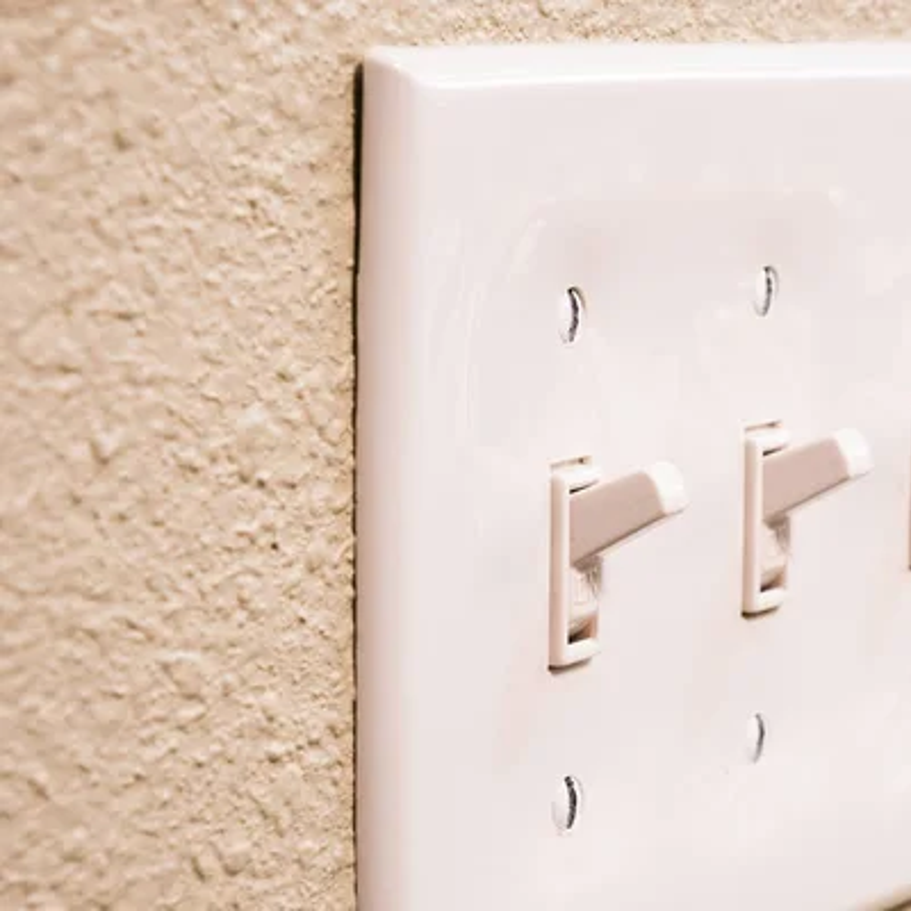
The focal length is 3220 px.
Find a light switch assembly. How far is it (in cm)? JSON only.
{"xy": [593, 536], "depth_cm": 39.1}
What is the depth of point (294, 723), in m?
0.381
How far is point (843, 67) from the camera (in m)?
0.426
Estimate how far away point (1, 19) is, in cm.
34.1
